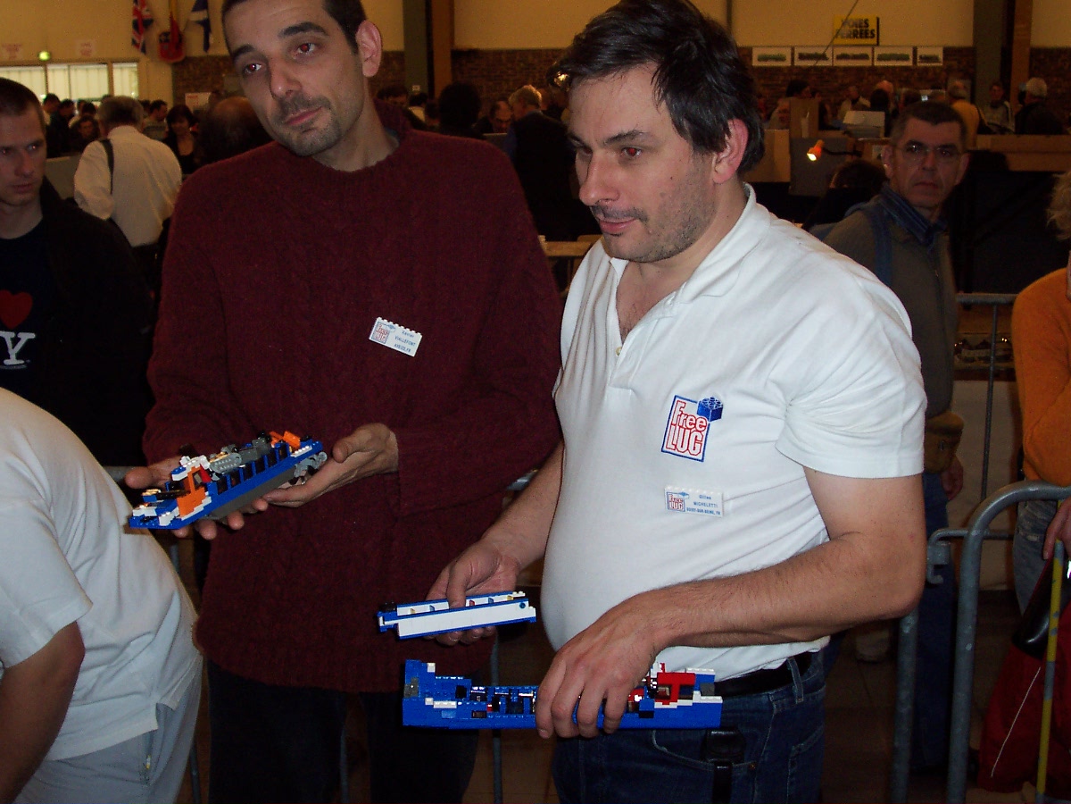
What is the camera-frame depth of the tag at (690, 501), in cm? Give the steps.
Edges: (665, 498), (723, 505)
Physical size across the line of sight ~ 6.3 cm
Apparent size = sqrt((723 - 665)**2 + (505 - 498)**2) = 58 px
Focal length ~ 1420 px
Distance from the camera = focal length * physical size / apparent size = 1420 * 6.3 / 58 = 154.2 cm
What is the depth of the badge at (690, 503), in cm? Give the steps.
Edges: (665, 498), (723, 505)
Physical size across the line of sight ~ 6.3 cm
Apparent size = sqrt((723 - 665)**2 + (505 - 498)**2) = 58 px
Distance from the camera = focal length * physical size / apparent size = 1420 * 6.3 / 58 = 154.2 cm
